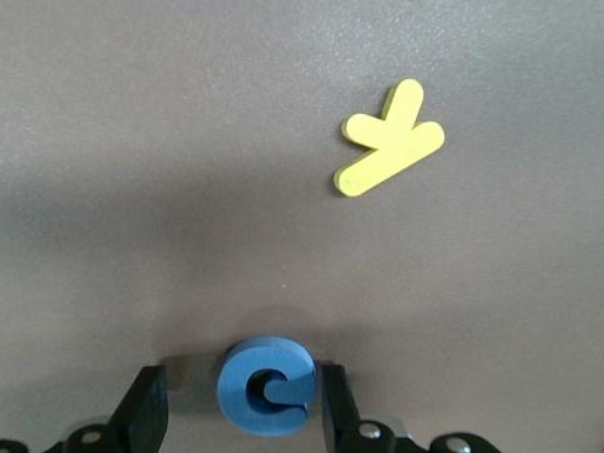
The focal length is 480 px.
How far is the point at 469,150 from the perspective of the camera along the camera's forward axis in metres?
0.147

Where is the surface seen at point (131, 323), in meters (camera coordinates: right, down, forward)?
(-0.055, 0.031, 0.152)

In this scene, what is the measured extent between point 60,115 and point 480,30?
126 millimetres

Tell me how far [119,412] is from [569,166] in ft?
0.487

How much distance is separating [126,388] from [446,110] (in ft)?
0.442

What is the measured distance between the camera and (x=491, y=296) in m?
0.157

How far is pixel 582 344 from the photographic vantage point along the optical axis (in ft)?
0.534

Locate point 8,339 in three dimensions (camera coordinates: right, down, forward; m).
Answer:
(-0.096, 0.037, 0.151)

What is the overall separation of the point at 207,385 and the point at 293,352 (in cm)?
3.3

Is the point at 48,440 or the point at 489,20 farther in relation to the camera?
the point at 48,440

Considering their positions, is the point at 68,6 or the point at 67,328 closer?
the point at 68,6

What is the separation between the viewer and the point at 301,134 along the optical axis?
143 millimetres

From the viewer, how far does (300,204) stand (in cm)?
14.7

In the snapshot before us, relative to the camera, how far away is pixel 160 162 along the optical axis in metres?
0.142

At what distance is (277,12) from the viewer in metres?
0.135

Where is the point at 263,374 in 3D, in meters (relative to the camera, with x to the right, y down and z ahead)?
(-0.013, 0.048, 0.157)

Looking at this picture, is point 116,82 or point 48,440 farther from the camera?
point 48,440

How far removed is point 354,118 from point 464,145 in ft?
0.120

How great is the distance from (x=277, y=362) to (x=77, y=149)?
0.089 meters

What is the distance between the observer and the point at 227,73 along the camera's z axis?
0.452 ft

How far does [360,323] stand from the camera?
0.157m
